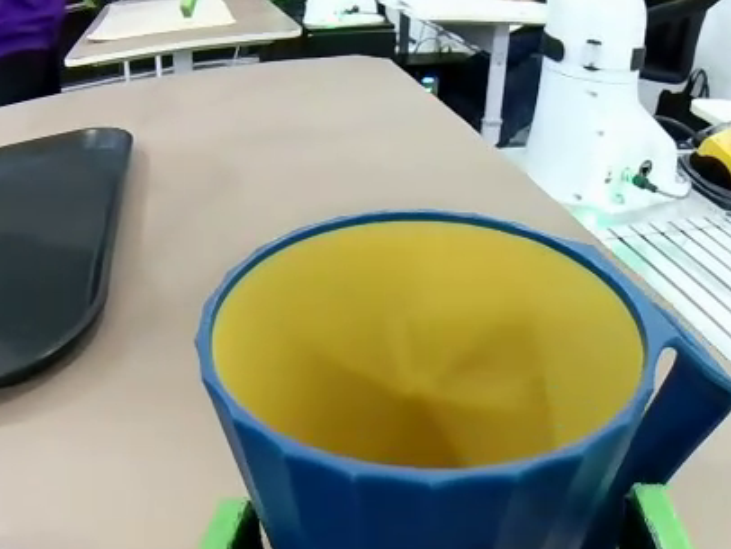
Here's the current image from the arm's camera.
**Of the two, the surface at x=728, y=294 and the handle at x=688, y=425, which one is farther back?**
The surface at x=728, y=294

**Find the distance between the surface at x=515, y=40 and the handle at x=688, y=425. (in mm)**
About 2175 millimetres

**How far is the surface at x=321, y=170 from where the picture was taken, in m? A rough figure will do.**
About 0.46 metres

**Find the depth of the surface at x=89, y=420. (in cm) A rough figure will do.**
About 25 centimetres

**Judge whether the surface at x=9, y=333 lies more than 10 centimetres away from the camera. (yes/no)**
Yes

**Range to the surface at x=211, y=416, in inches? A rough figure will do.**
About 10 inches

